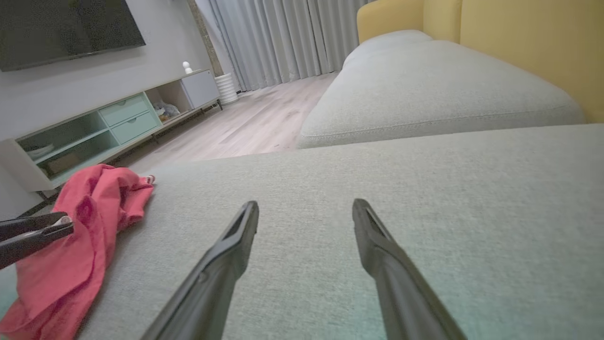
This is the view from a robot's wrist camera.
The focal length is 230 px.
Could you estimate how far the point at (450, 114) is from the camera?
Approx. 43 centimetres

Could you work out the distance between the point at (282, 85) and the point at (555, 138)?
Approx. 353 centimetres

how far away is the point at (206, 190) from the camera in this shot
Approx. 32 centimetres

